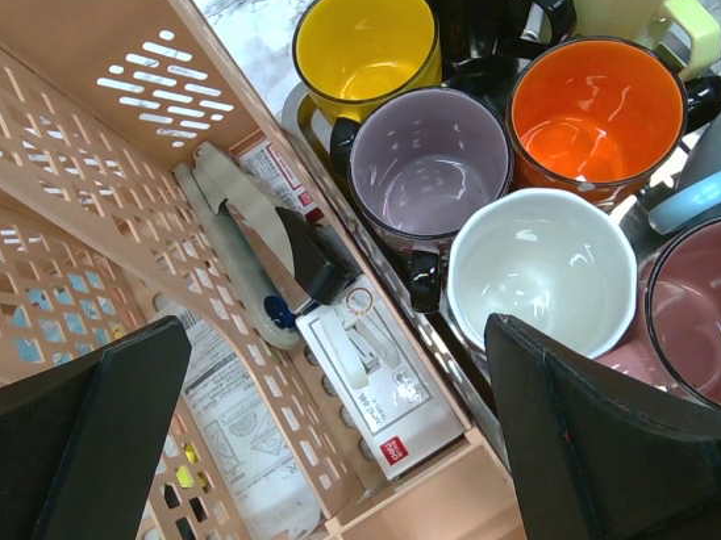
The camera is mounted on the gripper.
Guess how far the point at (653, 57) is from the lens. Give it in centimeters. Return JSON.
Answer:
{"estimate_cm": 26.6}
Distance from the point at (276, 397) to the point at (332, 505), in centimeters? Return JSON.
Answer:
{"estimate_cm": 6.2}
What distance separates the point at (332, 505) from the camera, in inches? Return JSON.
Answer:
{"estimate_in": 10.1}
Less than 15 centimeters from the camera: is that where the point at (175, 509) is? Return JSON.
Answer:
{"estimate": false}
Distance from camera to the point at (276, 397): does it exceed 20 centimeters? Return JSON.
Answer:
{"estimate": true}
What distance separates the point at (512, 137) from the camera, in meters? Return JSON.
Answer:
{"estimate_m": 0.271}
